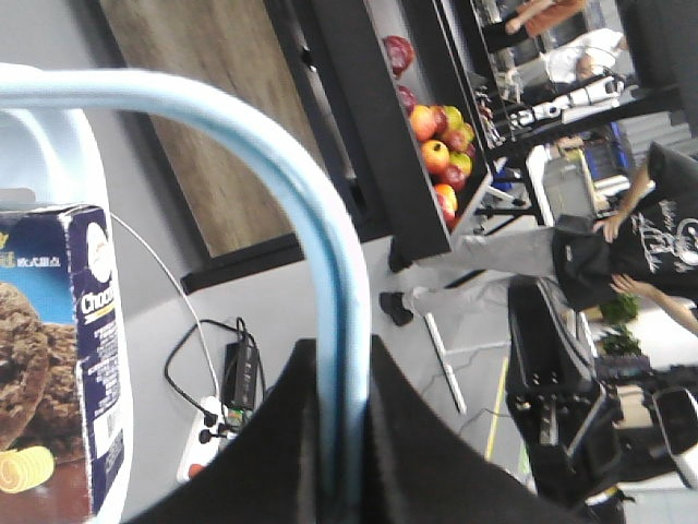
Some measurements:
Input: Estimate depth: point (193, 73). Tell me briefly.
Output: 1.25 m, roughly.
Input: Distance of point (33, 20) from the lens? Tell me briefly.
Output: It's 1.26 m away.
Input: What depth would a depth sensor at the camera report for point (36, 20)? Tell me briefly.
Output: 1.26 m or so.
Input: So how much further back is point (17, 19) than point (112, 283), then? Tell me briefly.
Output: 0.99 m farther.
